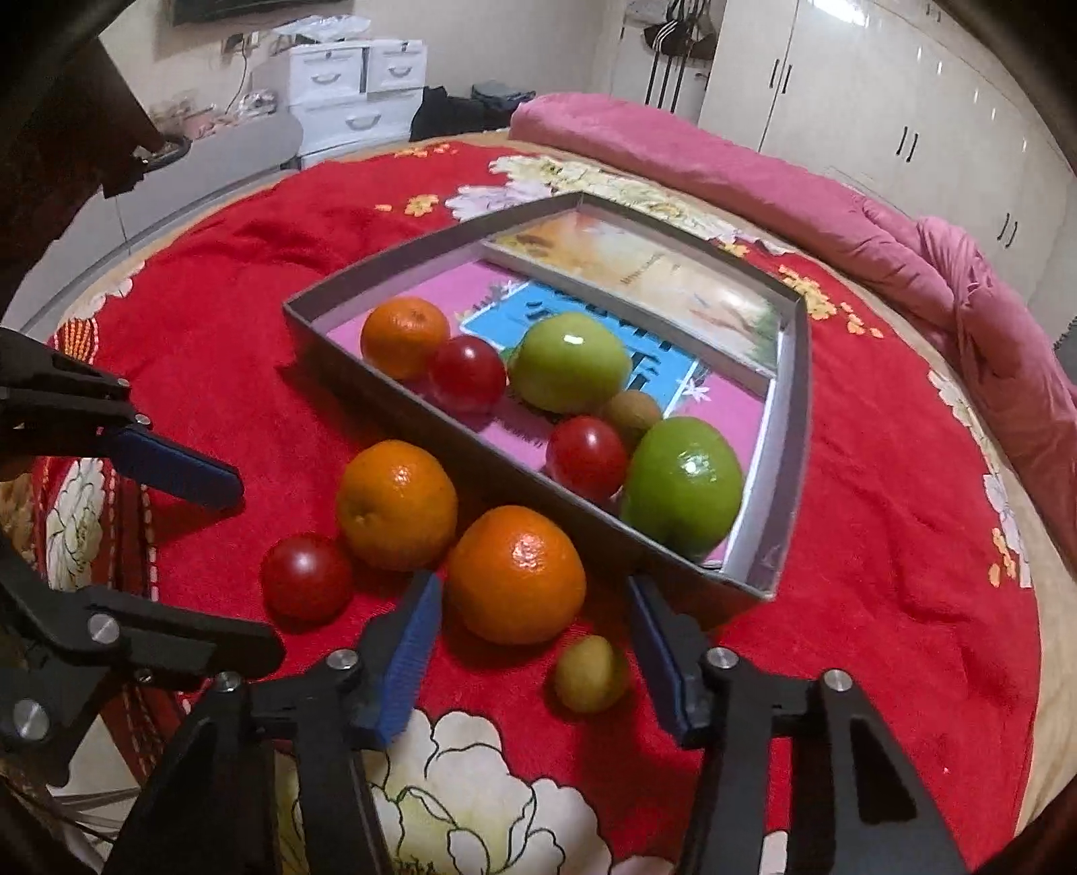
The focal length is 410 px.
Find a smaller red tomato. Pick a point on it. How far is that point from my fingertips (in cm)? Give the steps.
Where the fingertips would meet: at (537, 584), depth ≈ 12.9 cm
Smaller red tomato: at (469, 381), depth ≈ 15.0 cm
Forward = object depth − fingertip depth = 15.0 − 12.9 = 2.1 cm
Right of the fingertips ≈ -2.5 cm
Down from the fingertips ≈ -7.0 cm
Distance = √(forward² + right² + down²) = √(2.1² + (-2.5)² + (-7.0)²) = 7.7 cm
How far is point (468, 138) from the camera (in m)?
0.621
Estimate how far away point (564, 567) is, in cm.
11.1
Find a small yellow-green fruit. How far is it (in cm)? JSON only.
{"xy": [592, 676], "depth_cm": 10.5}
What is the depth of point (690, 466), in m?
0.117
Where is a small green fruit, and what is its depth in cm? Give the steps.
Position in the image: (566, 365)
Edge pixels: (525, 335), (609, 397)
Size in the image = √((609 − 525)² + (397 − 335)²) = 104 px
Actual size ≈ 4.1 cm
Distance = focal length × actual size / size in the image = 410 × 4.1 / 104 = 16.2 cm
